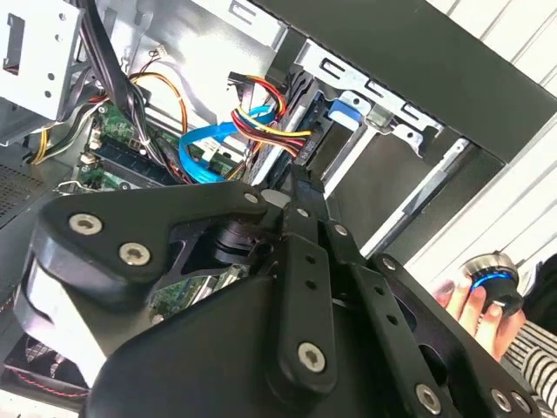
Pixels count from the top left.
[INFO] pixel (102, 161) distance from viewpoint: 34.0 centimetres.
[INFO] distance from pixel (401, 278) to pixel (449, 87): 9.9 centimetres.
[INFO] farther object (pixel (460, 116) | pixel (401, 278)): Pixel (460, 116).
